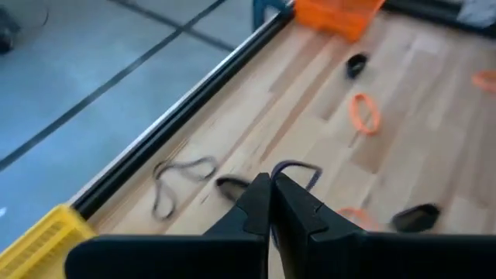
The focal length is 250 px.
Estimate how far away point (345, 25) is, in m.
0.46
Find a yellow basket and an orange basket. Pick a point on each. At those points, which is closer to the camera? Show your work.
Yellow basket: pixel (33, 258), depth ≈ 27.3 cm
Orange basket: pixel (343, 16), depth ≈ 44.8 cm
Comparison: 27.3 < 44.8
Answer: yellow basket
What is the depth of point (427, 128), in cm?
36.3
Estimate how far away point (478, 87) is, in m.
0.40
